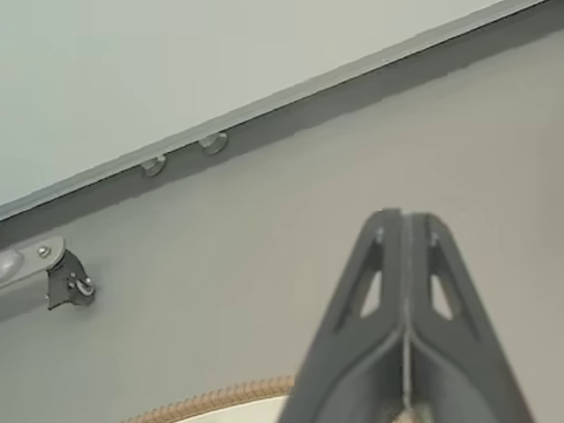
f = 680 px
Measure the spot at pixel (448, 93) to the spot at pixel (275, 117), straight line. (in meters) Answer in a sentence.
Answer: That's roughly 0.244 m.
Please tell me the depth of the spot at pixel (175, 292) as seen from the camera. (in meters) Tell me briefly.
Answer: 0.780 m.
please estimate depth for the spot at pixel (282, 318)
(in meters) Answer in a sentence.
Answer: It's roughly 0.677 m from the lens.
